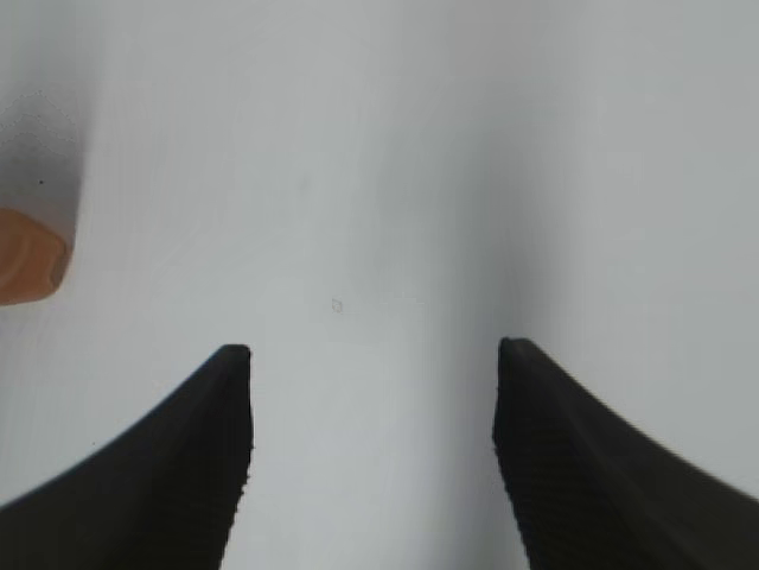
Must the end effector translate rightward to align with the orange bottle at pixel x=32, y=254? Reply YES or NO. NO
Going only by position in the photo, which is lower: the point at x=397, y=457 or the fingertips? the point at x=397, y=457
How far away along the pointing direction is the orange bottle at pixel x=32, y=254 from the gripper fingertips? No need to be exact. 21 cm
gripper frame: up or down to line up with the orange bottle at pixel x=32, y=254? down
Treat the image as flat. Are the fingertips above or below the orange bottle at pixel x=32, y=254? below
